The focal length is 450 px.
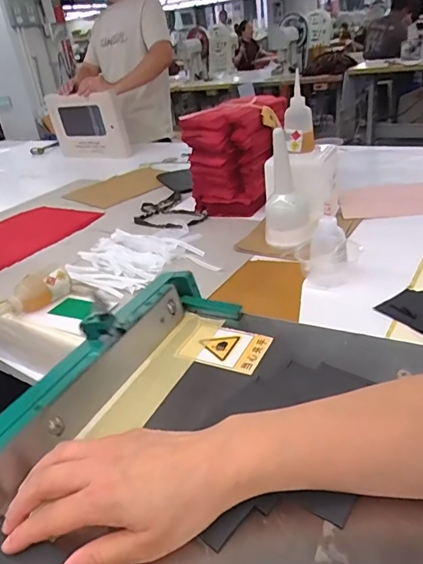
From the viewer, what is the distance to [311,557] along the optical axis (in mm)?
273

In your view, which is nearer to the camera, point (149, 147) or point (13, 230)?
point (13, 230)

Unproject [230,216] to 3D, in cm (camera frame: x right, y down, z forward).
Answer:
(4.8, -16.8, 115.2)

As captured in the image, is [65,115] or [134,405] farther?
[65,115]

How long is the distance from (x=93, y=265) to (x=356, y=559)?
0.791m

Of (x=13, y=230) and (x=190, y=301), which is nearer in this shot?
(x=190, y=301)

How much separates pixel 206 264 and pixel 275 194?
0.202m

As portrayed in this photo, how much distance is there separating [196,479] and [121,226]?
0.936 meters

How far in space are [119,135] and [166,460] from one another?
1674 mm

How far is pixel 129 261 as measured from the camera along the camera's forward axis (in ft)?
3.092

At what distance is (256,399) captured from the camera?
0.397m

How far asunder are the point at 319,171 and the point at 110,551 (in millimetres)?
871

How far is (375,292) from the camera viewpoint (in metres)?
0.777

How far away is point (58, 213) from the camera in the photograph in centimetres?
129.8

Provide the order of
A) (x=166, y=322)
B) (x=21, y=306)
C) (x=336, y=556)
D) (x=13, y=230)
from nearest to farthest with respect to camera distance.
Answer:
(x=336, y=556)
(x=166, y=322)
(x=21, y=306)
(x=13, y=230)

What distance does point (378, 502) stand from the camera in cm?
29.2

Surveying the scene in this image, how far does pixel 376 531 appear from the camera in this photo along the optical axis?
0.930 feet

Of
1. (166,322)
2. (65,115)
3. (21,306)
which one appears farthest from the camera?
(65,115)

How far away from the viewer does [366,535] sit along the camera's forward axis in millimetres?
281

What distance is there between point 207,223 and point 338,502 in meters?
0.844

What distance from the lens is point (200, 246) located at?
952 millimetres

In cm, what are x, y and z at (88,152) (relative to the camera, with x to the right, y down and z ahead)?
(-52.3, -55.1, 190.6)

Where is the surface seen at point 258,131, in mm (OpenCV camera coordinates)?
(105, -336, 997)
